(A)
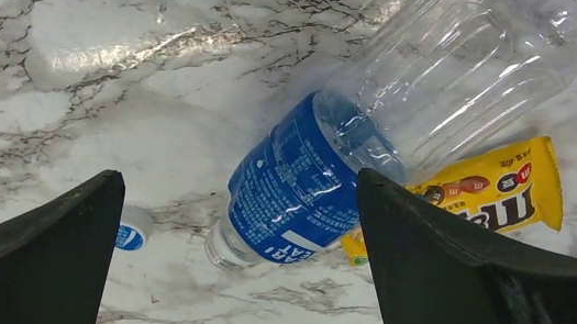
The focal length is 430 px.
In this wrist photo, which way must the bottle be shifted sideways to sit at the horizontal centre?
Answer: Left
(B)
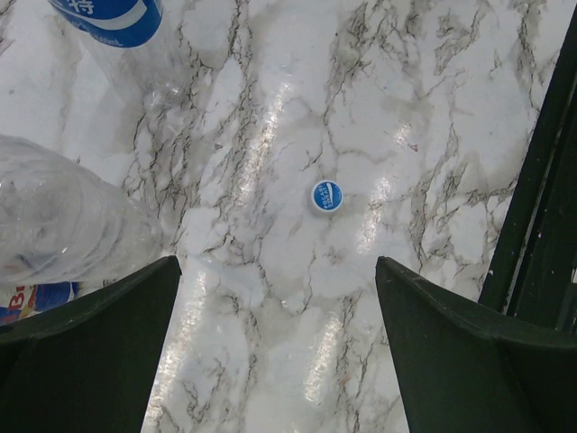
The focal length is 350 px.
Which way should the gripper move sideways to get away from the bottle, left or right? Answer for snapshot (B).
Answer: Right
